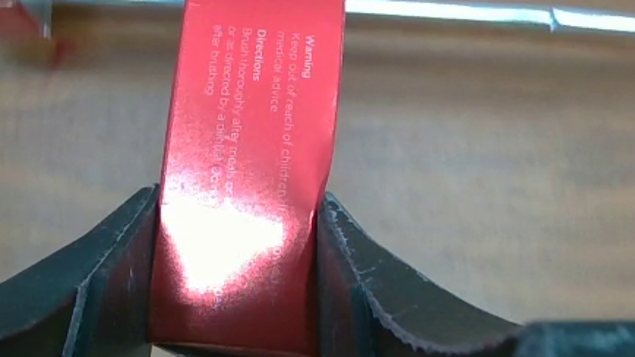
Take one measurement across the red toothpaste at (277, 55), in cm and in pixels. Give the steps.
Physical size ~ 3.8 cm
Endpoints: (180, 48), (339, 61)
Size in pixels = sqrt((339 - 180)**2 + (61 - 48)**2) = 160 px
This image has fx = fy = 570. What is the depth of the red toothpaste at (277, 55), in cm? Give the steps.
Distance from the camera = focal length * physical size / size in pixels = 570 * 3.8 / 160 = 13.5 cm
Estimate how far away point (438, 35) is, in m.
0.275
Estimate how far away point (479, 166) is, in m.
0.265
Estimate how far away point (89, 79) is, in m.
0.264
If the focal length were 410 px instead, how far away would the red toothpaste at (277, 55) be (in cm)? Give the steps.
Distance from the camera = focal length * physical size / size in pixels = 410 * 3.8 / 160 = 9.7 cm
